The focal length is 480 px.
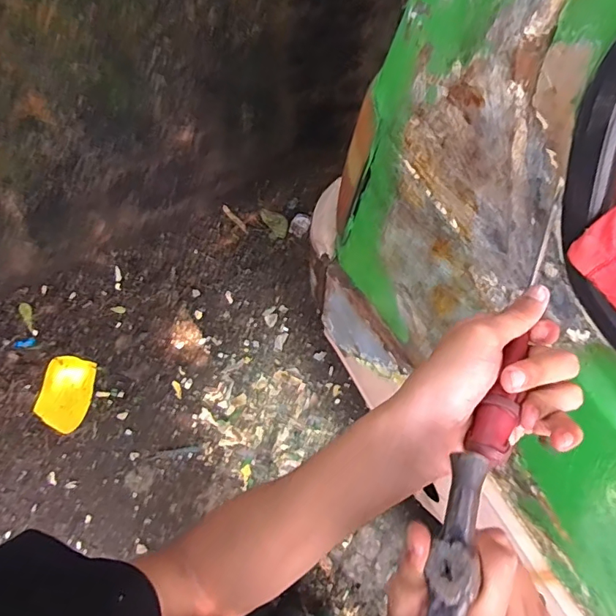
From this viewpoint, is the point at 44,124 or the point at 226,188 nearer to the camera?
the point at 44,124

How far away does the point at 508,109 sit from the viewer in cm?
37.3

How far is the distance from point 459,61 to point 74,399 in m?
1.331

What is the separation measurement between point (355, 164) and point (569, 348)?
1.077 ft

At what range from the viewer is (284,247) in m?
1.682

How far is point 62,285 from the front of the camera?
4.894ft

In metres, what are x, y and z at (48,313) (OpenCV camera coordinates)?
(-0.786, 0.017, 1.449)

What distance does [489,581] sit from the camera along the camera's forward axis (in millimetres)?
221

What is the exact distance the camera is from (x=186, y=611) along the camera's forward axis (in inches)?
13.45

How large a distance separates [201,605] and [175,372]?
44.86 inches

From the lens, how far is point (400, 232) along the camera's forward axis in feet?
1.832

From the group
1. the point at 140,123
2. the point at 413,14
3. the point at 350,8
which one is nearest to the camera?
the point at 413,14

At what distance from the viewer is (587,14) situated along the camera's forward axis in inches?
12.03

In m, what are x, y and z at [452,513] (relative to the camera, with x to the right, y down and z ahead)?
(0.071, 0.101, 0.234)

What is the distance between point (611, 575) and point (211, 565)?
44.4cm

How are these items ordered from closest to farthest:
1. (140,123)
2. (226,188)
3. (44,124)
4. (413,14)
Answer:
(413,14), (44,124), (140,123), (226,188)

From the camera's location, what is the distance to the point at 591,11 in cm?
30.3

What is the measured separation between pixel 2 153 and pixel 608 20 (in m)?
1.225

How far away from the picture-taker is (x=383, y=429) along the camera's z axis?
28.3 centimetres

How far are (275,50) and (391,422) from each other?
1.374m

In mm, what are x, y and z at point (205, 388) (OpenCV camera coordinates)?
(-306, 242, 1433)

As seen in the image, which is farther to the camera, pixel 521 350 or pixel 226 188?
pixel 226 188

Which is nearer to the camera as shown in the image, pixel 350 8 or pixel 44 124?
pixel 44 124
